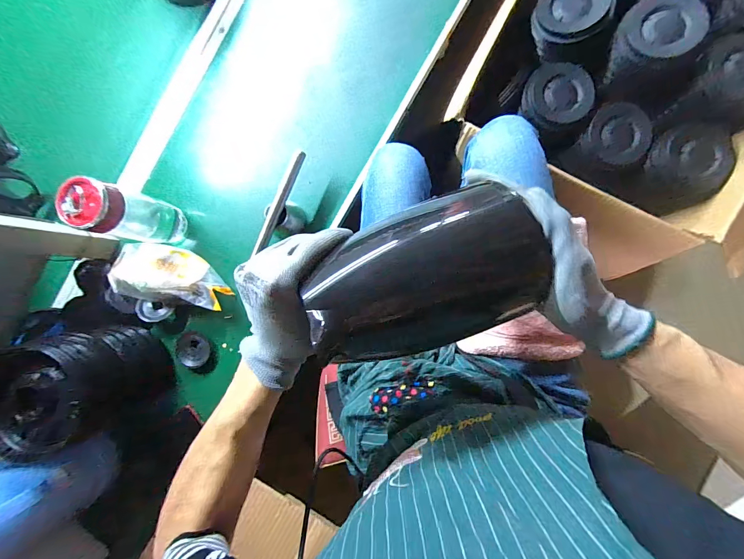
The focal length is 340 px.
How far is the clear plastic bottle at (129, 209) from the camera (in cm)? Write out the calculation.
Opposite edges: (55, 195), (188, 228)
Real size ≈ 19.6 cm
Apparent size = √((188 − 55)² + (228 − 195)²) = 137 px
Depth = focal length × real size / apparent size = 340 × 19.6 / 137 = 48.6 cm
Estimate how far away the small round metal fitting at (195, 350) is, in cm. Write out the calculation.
Opposite edges: (193, 332), (193, 369)
Real size ≈ 6.4 cm
Apparent size = 369 − 332 = 37 px
Depth = focal length × real size / apparent size = 340 × 6.4 / 37 = 58.8 cm
